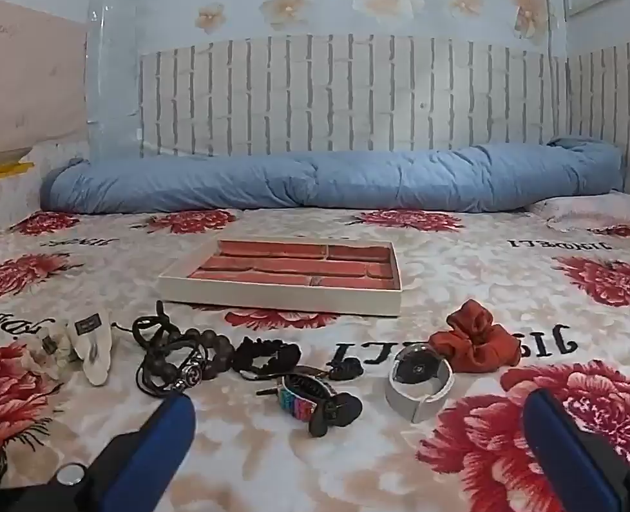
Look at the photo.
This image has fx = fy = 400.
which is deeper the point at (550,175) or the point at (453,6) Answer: point at (453,6)
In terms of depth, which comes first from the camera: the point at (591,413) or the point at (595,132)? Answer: point at (591,413)
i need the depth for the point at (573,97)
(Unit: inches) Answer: 51.7
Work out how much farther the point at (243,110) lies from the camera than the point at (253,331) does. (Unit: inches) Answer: 41.7
